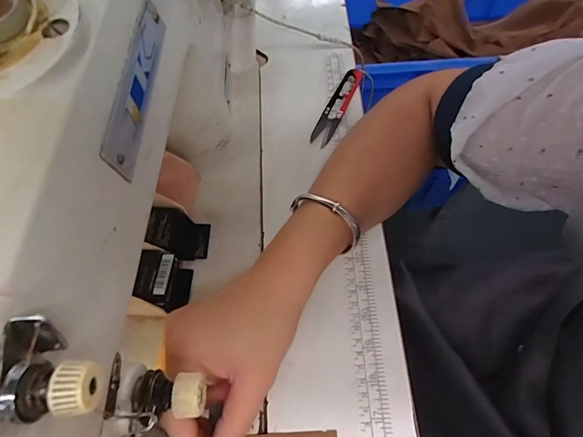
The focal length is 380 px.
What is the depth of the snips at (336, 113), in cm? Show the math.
Opposite edges: (362, 71), (320, 147)
True size ≈ 9.5 cm
Size in the image = √((362 - 320)² + (147 - 71)²) = 87 px
Distance from the camera = focal length × true size / size in the image = 380 × 9.5 / 87 = 41.5 cm
